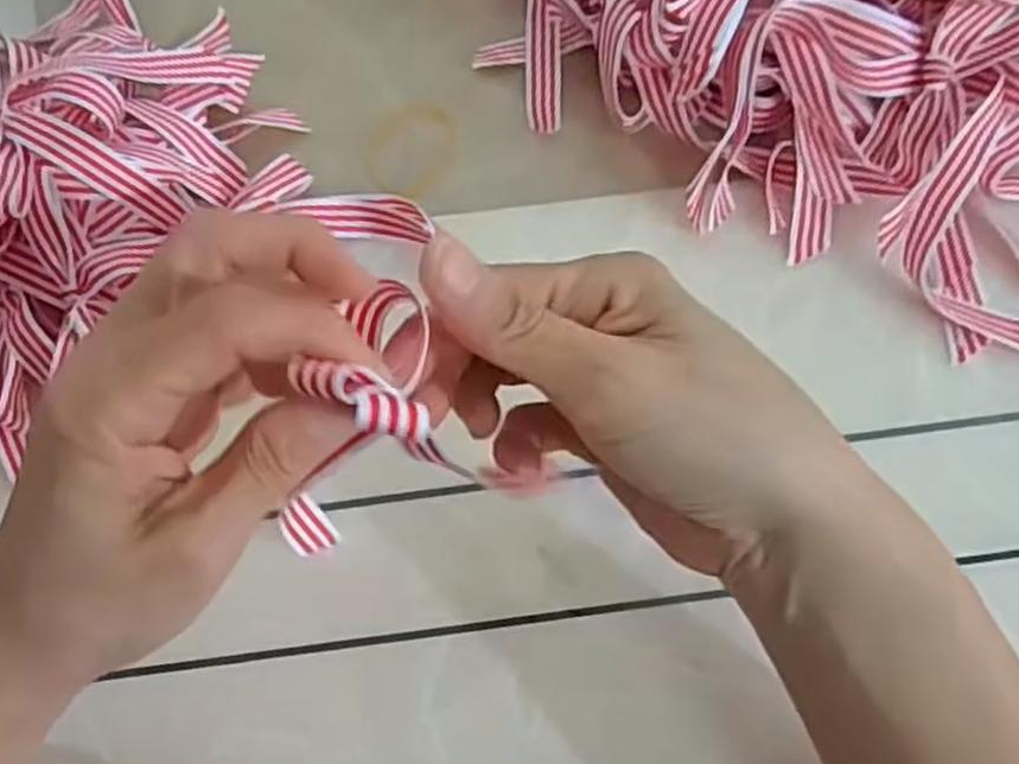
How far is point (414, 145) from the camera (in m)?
0.39
